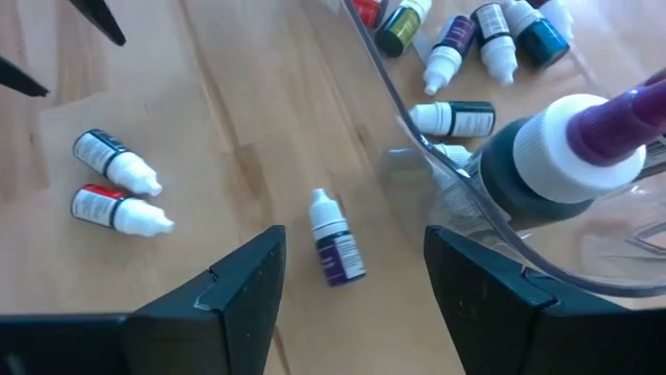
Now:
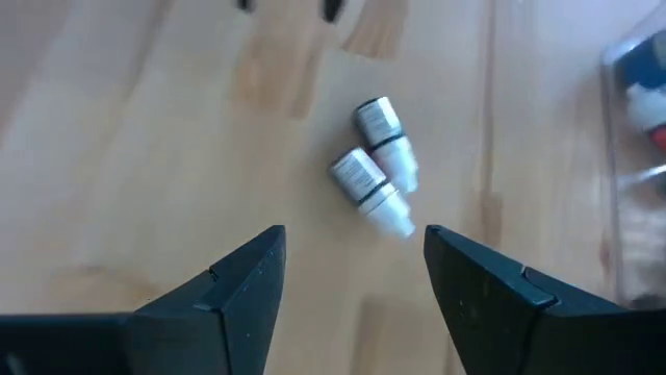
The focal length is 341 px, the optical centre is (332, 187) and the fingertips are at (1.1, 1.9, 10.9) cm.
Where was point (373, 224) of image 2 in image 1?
[131, 236]
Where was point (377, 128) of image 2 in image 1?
[94, 158]
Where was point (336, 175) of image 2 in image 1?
[79, 216]
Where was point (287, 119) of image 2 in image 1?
[36, 192]
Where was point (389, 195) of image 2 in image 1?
[130, 207]
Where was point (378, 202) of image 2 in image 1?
[122, 218]
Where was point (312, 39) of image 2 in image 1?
[25, 121]
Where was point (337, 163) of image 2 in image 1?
[72, 207]
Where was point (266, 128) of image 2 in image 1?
[17, 213]
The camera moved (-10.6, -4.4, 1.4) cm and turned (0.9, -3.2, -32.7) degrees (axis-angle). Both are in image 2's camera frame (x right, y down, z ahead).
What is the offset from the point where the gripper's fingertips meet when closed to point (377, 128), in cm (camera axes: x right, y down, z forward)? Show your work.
Same point in image 1: (94, 158)
Lens distortion: small
Corrected for the turn = (94, 158) rotated by (-0.9, 3.2, 32.7) degrees = (170, 50)
Shift in x = 170 - 377 = -207 px
Pixels from centre = 170 - 332 = -162 px
Depth = (focal length * move right - pixels from centre * move ahead) / shift = (341 * (-10.6) - (-162) * 1.4) / (-207) = (-3614.6 - (-226.8)) / (-207) = -3387.8 / (-207) = 16.4 cm
Right of the camera = (x - centre x) * depth / focal length = (377 - 332) * 16.4 / 341 = 2.2 cm
Down from the camera = (y - centre y) * depth / focal length = (128 - 187) * 16.4 / 341 = -2.8 cm
From the fingertips = (right, down, depth) - fingertips = (2.2, -2.8, 16.4) - (1.1, 1.9, 10.9) = (1.1, -4.7, 5.5) cm
If I closed now, would that point be between the fingertips? no
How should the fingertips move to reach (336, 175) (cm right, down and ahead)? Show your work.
Same point in image 1: (79, 216)
Lens distortion: small
Corrected for the turn = (79, 216) rotated by (-0.9, 3.2, 32.7) degrees = (129, 89)
Shift in x = 129 - 336 = -207 px
Pixels from centre = 129 - 332 = -203 px
Depth = (focal length * move right - pixels from centre * move ahead) / shift = (341 * (-10.6) - (-203) * 1.4) / (-207) = (-3614.6 - (-284.2)) / (-207) = -3330.4 / (-207) = 16.1 cm
Right of the camera = (x - centre x) * depth / focal length = (336 - 332) * 16.1 / 341 = 0.2 cm
Down from the camera = (y - centre y) * depth / focal length = (175 - 187) * 16.1 / 341 = -0.6 cm
From the fingertips = (right, down, depth) - fingertips = (0.2, -0.6, 16.1) - (1.1, 1.9, 10.9) = (-0.9, -2.5, 5.2) cm
If I closed now, would that point be between the fingertips? no
